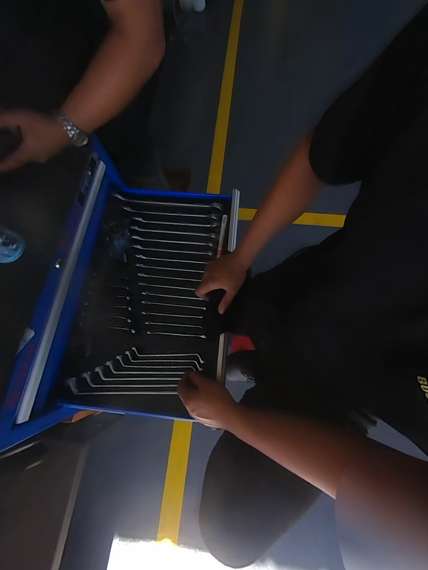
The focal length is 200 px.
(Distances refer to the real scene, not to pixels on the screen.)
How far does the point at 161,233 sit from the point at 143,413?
0.457m

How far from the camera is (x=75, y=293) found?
0.530m

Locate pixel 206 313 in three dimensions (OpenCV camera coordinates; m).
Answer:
(-0.019, 0.074, 0.508)

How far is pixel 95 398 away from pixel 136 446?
59.24 inches

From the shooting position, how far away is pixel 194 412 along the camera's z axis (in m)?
0.375

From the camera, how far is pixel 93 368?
1.565 feet

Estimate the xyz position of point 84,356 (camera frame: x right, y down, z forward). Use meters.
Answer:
(-0.320, 0.176, 0.486)

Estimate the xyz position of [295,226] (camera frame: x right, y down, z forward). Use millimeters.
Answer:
(221, -157, 534)

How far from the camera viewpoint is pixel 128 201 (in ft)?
1.950

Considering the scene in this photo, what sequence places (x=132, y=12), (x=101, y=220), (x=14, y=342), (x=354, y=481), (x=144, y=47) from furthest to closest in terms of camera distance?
(x=101, y=220)
(x=14, y=342)
(x=144, y=47)
(x=132, y=12)
(x=354, y=481)

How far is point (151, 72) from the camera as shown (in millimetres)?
479

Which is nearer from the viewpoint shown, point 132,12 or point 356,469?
point 356,469

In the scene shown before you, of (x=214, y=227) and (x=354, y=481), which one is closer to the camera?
(x=354, y=481)

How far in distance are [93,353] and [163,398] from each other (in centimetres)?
20.6

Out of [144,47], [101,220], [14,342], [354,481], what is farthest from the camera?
[101,220]

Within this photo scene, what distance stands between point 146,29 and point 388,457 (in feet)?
2.848

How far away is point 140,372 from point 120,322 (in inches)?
5.38

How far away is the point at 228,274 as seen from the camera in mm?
448

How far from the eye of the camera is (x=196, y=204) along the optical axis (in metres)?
0.594

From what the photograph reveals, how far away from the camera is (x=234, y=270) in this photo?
0.450 metres

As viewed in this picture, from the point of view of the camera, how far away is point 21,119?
15.32 inches

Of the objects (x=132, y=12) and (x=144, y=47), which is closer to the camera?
(x=132, y=12)

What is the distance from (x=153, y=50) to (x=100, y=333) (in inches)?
26.10
